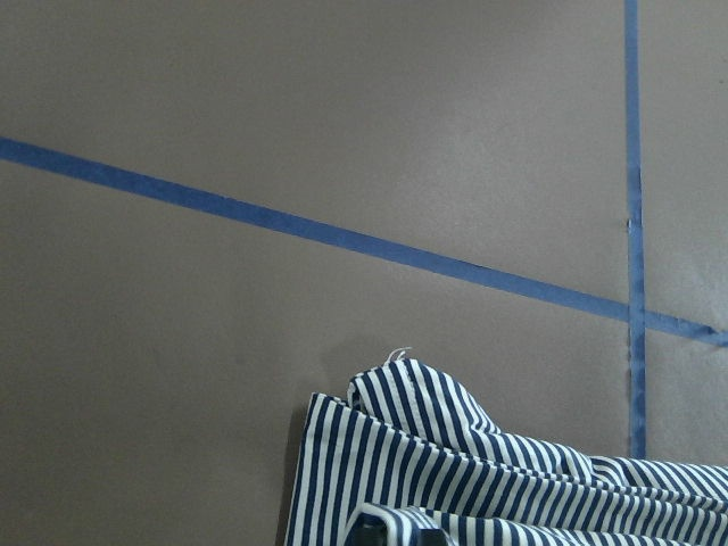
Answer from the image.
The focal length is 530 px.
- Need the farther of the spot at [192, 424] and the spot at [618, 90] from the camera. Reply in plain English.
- Looking at the spot at [192, 424] and the spot at [618, 90], the one further back is the spot at [618, 90].
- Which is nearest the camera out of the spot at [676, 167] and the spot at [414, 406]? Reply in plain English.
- Measured from the camera, the closer of the spot at [676, 167] and the spot at [414, 406] is the spot at [414, 406].
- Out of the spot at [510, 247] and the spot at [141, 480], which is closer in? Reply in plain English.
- The nearer to the camera, of the spot at [510, 247] and the spot at [141, 480], is the spot at [141, 480].
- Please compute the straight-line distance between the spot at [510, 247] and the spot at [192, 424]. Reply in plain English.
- Measured in 3D, the distance from the spot at [510, 247] to the spot at [192, 424] is 176 millimetres.
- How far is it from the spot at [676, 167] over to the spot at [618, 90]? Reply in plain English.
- Taking depth into account, the spot at [676, 167] and the spot at [618, 90] are 60 millimetres apart.
